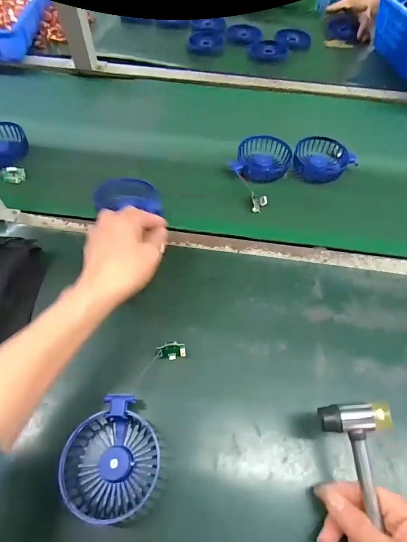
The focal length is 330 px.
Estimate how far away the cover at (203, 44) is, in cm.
78.5
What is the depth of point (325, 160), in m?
0.55
